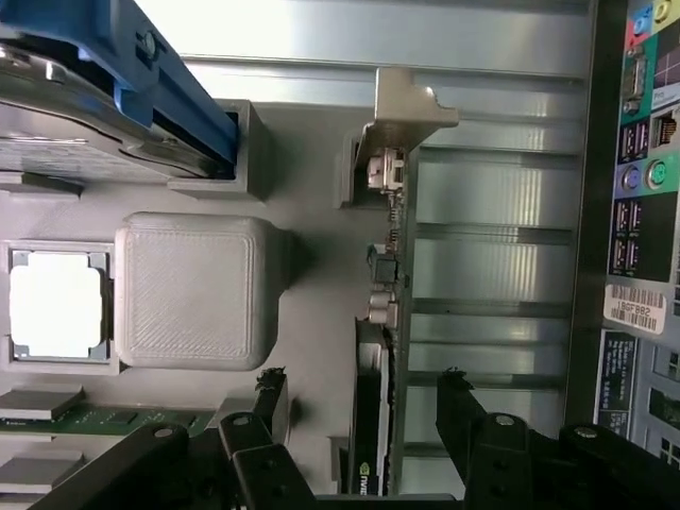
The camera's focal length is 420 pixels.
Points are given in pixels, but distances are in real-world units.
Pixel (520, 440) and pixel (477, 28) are 7.9 inches apart.
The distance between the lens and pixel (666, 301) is 6.7 inches.
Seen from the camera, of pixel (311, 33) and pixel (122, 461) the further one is pixel (311, 33).
